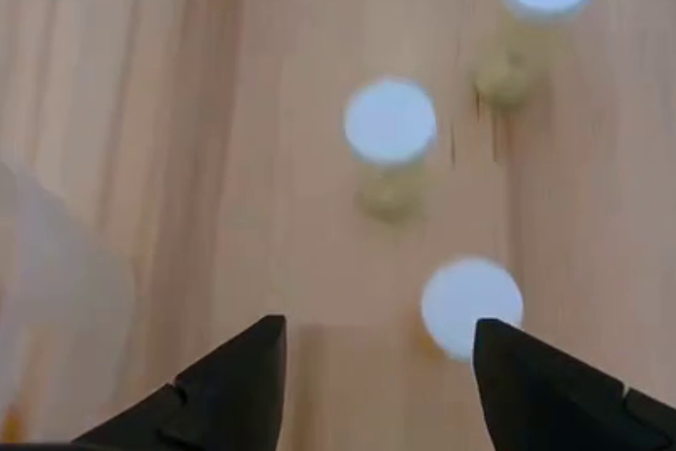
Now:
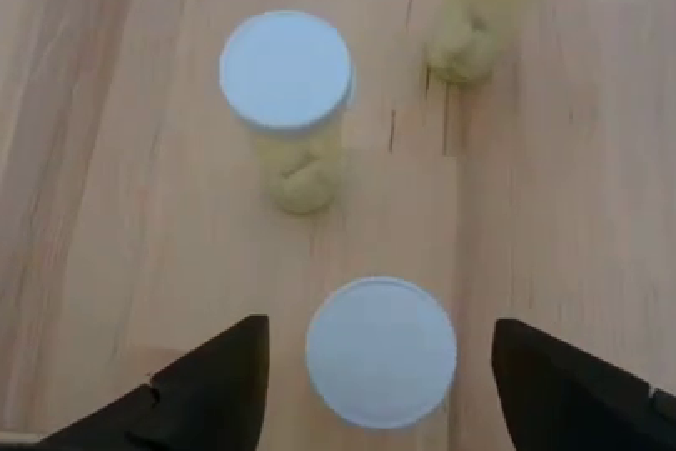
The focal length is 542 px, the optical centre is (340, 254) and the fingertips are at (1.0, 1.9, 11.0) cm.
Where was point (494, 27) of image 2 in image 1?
[529, 63]
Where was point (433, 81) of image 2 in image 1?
[482, 104]
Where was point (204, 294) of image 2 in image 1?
[318, 289]
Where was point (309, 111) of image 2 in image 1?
[409, 151]
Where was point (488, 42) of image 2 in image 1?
[524, 75]
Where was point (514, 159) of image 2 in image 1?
[552, 163]
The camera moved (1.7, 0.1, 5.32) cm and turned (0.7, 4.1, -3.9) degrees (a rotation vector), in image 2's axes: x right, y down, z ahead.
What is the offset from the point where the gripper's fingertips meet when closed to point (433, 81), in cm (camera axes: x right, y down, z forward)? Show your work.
In image 1: (482, 104)
Lens distortion: small
Corrected for the turn = (482, 104) rotated by (-0.7, -4.1, 3.9) degrees = (450, 122)
Parallax in y = 122 - 81 = 41 px
Pixels from centre = 122 - 254 = -132 px
Depth = (focal length · move down - pixels from centre · move ahead) / parallax = (542 · 0.1 - (-132) · 5.32) / 41 = (54.2 - (-702.24)) / 41 = 756.44 / 41 = 18.4 cm
Right of the camera = (x - centre x) · depth / focal length = (433 - 340) · 18.4 / 542 = 3.2 cm
Down from the camera = (y - centre y) · depth / focal length = (81 - 254) · 18.4 / 542 = -5.9 cm
Offset = (right, down, depth) - fingertips = (3.2, -5.9, 18.4) - (1.0, 1.9, 11.0) = (2.2, -7.8, 7.4) cm
Between the fingers? no
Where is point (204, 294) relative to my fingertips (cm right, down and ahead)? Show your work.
In image 1: (318, 289)
Lens distortion: small
Corrected for the turn = (318, 289) rotated by (-0.7, -4.1, 3.9) degrees = (276, 293)
Parallax in x = 276 - 204 = 72 px
Pixels from centre = 276 - 340 = -64 px
Depth = (focal length · move right - pixels from centre · move ahead) / parallax = (542 · 1.7 - (-64) · 5.32) / 72 = (921.4 - (-340.48)) / 72 = 1261.88 / 72 = 17.5 cm
Right of the camera = (x - centre x) · depth / focal length = (204 - 340) · 17.5 / 542 = -4.4 cm
Down from the camera = (y - centre y) · depth / focal length = (294 - 254) · 17.5 / 542 = 1.3 cm
Offset = (right, down, depth) - fingertips = (-4.4, 1.3, 17.5) - (1.0, 1.9, 11.0) = (-5.4, -0.6, 6.5) cm
Between the fingers? no
